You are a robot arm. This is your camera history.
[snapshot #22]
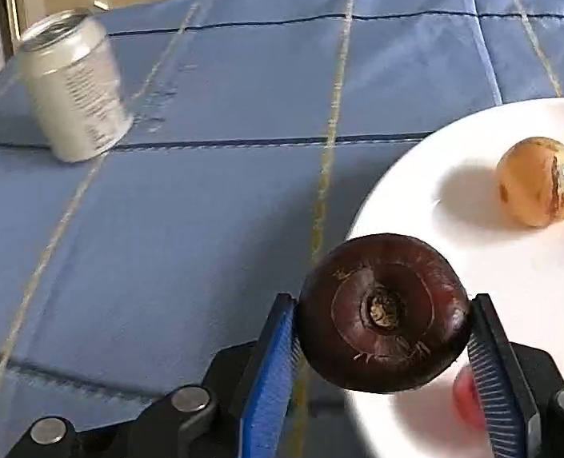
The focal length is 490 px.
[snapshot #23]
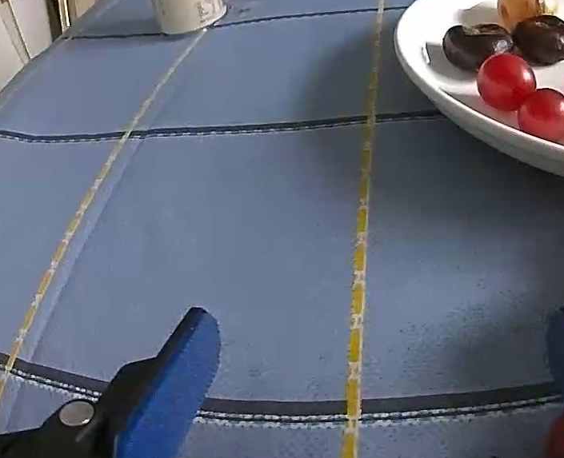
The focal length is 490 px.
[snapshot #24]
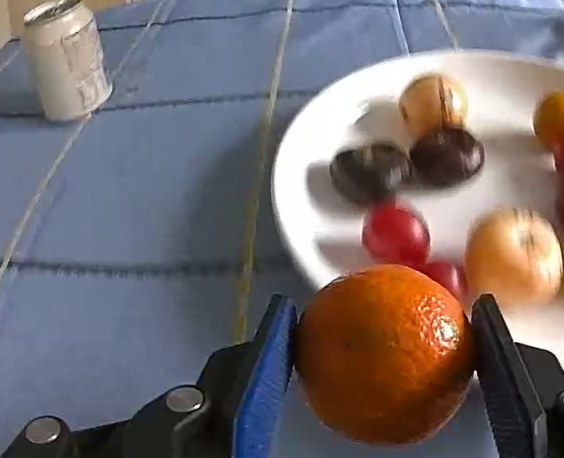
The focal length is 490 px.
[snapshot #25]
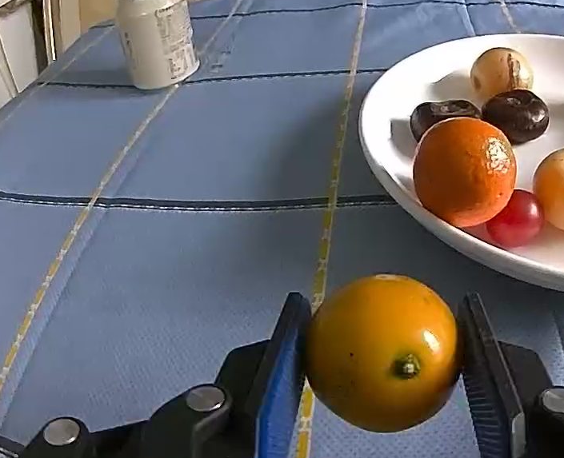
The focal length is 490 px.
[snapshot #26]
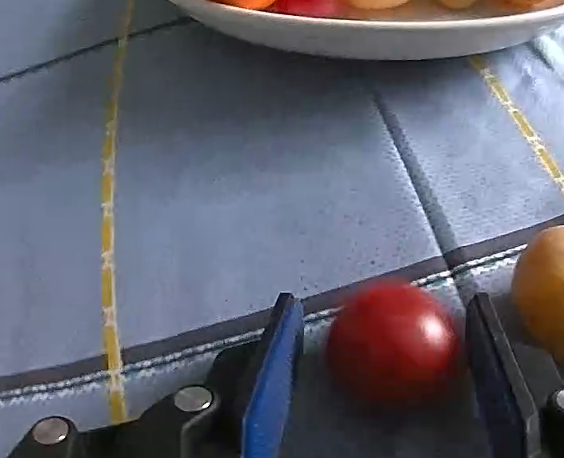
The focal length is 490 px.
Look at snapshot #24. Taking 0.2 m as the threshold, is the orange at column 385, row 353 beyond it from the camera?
no

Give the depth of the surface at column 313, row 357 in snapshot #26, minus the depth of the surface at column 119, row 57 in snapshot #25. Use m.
-0.353 m

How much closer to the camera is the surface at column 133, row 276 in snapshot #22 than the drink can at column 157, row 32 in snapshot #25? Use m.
0.130 m

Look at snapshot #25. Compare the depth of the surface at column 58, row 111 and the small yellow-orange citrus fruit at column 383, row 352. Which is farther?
the surface at column 58, row 111

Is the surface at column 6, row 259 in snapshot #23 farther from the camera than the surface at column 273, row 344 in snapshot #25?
yes

